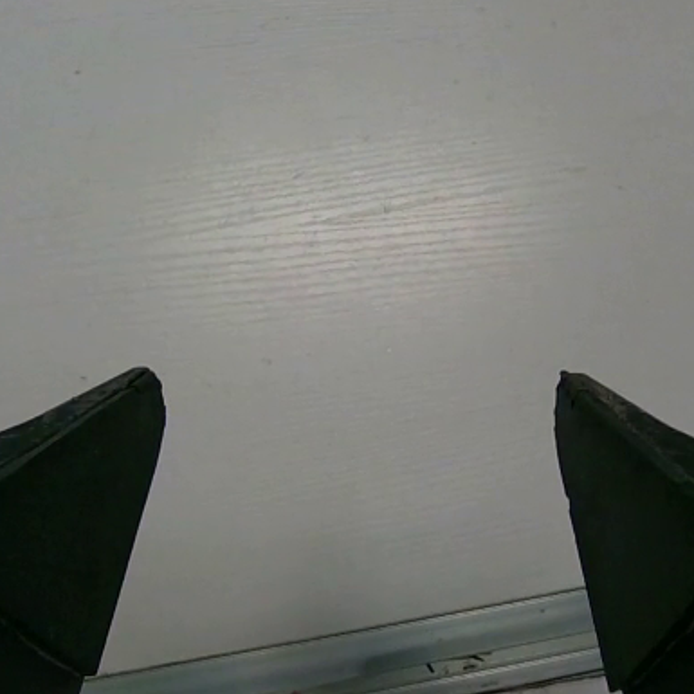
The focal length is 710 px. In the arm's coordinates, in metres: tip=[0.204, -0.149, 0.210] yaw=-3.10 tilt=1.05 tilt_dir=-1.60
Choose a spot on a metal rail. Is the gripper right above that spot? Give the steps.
Metal rail: at (359, 662)
Where the gripper would land: (327, 408)
Gap right in the image ≈ 0.016 m
Gap up in the image ≈ -0.119 m
Image right, in the arm's axes = (cos(yaw), sin(yaw)) = (cos(-3.10), sin(-3.10)) = (-0.999, -0.042)
Image up, in the arm's axes = (-sin(yaw), cos(yaw)) = (0.042, -0.999)
Move = gap right · image right + gap up · image up = 0.016 · (-0.999, -0.042) + (-0.119) · (0.042, -0.999) = (-0.021, 0.118) m
New position = tip + move = (0.204, -0.149) + (-0.021, 0.118) = (0.183, -0.031) m
Distance to move = √((-0.021)² + 0.118²) = 0.120 m
Lined up (within 0.02 m)? 0.120 ≥ 0.02, so no
